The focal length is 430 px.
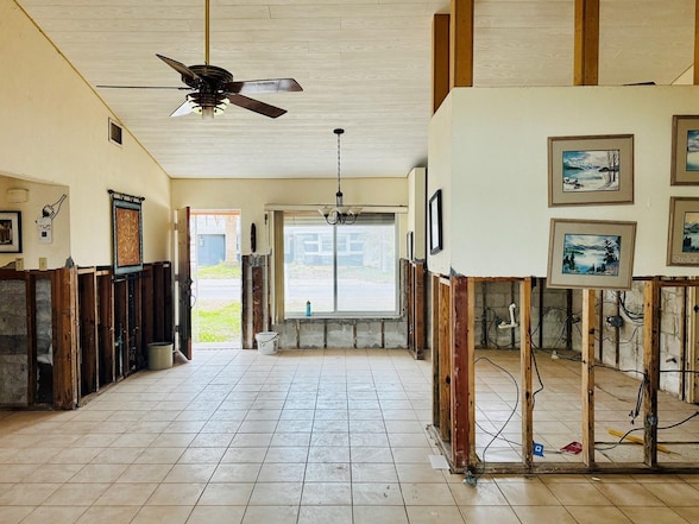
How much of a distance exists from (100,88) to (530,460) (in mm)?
5709

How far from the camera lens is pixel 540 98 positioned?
3.20 metres

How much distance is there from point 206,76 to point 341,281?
17.3 feet

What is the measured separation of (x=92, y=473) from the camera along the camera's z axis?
331cm

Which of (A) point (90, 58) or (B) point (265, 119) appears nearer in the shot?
(A) point (90, 58)

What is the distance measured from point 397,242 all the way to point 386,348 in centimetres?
187

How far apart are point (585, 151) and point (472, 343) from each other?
5.32 feet

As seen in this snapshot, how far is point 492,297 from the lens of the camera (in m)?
7.52

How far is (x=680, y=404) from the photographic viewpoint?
4880 millimetres

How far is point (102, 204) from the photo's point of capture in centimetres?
525

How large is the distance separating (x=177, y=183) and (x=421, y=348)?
5047mm

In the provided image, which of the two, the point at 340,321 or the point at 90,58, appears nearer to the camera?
the point at 90,58

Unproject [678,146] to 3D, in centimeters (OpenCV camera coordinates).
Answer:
(236, -83, 318)

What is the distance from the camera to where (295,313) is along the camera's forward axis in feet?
25.4

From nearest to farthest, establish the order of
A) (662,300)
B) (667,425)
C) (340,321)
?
(667,425) → (662,300) → (340,321)

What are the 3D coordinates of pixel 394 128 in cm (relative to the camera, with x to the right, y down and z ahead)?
(60, -180, 587)

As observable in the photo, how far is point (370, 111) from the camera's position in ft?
17.8

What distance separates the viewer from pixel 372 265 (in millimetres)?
7836

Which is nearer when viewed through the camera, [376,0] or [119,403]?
[376,0]

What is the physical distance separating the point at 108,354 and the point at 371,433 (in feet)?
11.9

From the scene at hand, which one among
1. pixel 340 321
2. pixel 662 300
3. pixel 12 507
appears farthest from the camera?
pixel 340 321

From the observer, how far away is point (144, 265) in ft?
21.0

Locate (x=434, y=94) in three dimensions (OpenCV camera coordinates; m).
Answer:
(0.77, -1.52, 3.95)
